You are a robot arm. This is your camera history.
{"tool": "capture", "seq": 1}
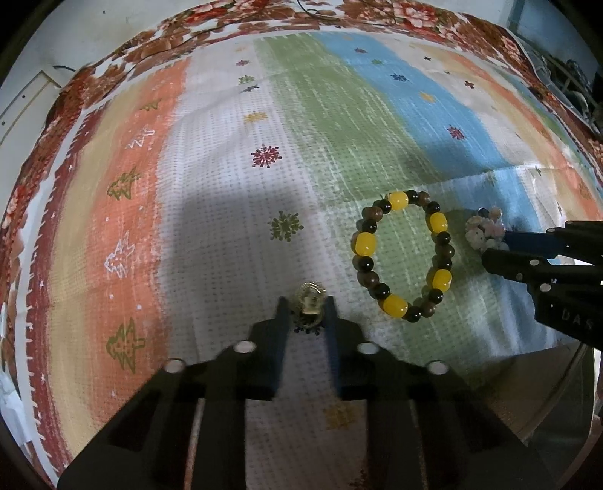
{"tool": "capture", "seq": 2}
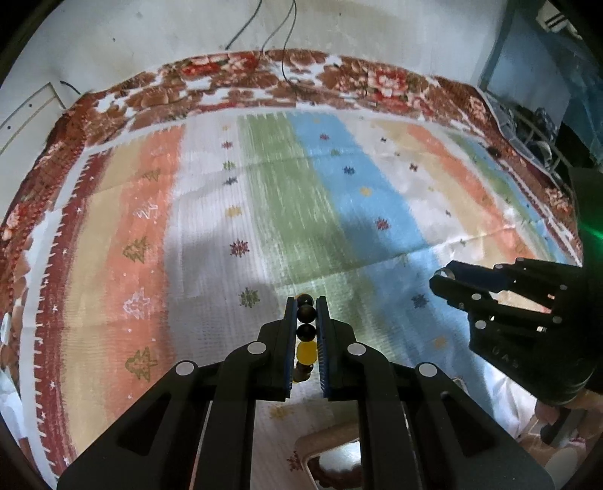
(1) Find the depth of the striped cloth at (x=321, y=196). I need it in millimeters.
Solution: The striped cloth at (x=321, y=196) sits about 322 millimetres away.
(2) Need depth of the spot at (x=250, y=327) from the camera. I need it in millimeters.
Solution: The camera is 214 millimetres from the spot at (x=250, y=327).
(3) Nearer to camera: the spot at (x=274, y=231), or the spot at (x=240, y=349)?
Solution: The spot at (x=240, y=349), by the look of it.
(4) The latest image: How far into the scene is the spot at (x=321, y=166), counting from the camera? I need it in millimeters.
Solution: 363 millimetres or so.
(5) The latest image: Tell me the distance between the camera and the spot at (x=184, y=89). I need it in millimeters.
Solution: It's about 498 millimetres away.
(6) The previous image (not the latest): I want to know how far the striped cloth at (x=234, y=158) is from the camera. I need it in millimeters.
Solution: It's about 165 millimetres away.
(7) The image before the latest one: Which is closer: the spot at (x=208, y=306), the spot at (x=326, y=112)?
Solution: The spot at (x=208, y=306) is the nearer one.
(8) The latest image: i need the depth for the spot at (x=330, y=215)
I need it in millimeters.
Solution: Estimated at 306 millimetres.
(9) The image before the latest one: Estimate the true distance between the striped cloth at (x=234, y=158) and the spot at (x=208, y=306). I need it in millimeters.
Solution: They're about 111 millimetres apart.
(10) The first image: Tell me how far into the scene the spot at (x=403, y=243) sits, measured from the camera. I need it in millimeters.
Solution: Roughly 138 millimetres from the viewpoint.
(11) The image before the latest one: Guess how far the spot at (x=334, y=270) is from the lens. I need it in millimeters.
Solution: Maybe 132 millimetres.
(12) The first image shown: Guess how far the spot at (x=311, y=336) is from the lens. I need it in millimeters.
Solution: Around 117 millimetres.
